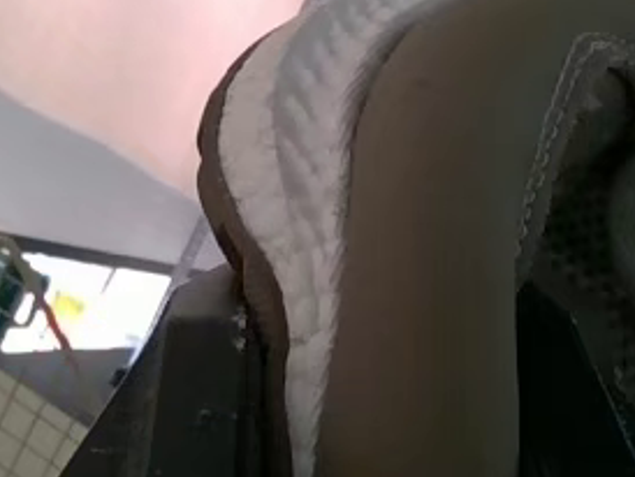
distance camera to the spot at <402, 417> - 6 centimetres
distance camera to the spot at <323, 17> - 9 centimetres
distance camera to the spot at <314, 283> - 7 centimetres
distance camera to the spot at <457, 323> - 7 centimetres
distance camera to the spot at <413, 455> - 6 centimetres
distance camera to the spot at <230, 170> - 8 centimetres
